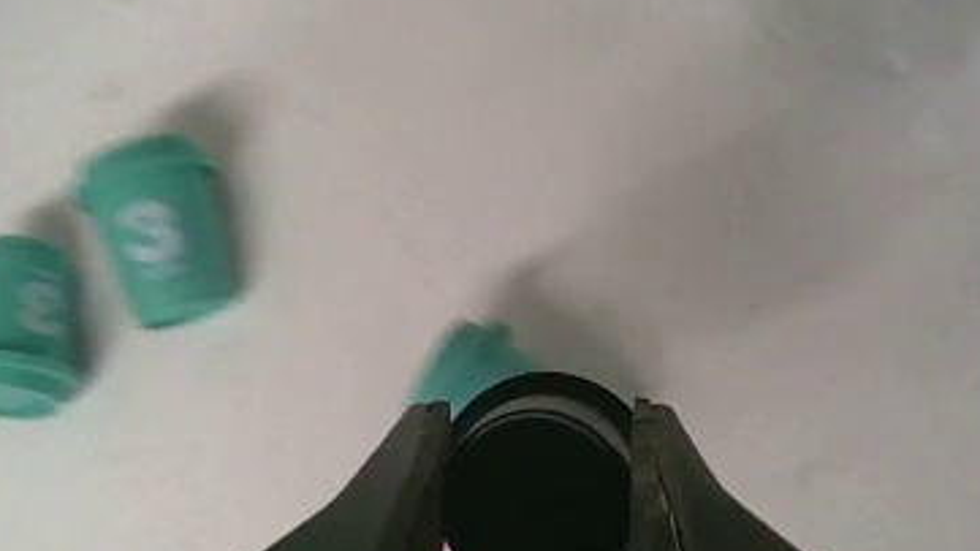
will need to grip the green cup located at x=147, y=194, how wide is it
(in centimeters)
approx. 3.1 centimeters
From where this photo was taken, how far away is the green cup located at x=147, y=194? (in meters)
approx. 0.260 meters
